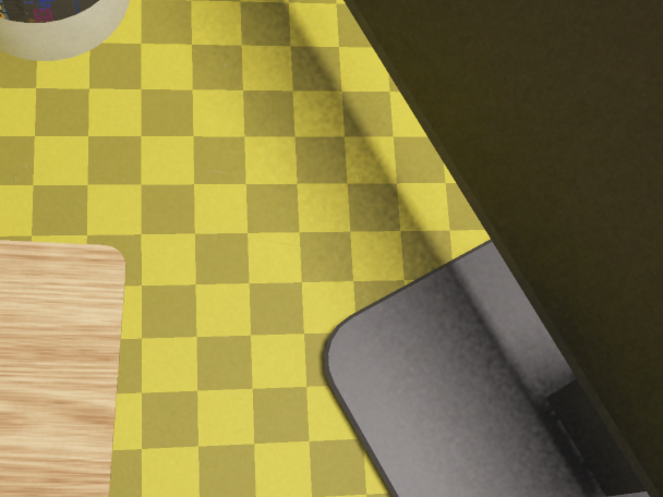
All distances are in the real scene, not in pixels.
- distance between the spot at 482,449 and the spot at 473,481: 0.016 m
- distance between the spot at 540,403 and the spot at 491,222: 0.113 m
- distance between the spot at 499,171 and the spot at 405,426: 0.146 m
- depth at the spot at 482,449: 0.490 m
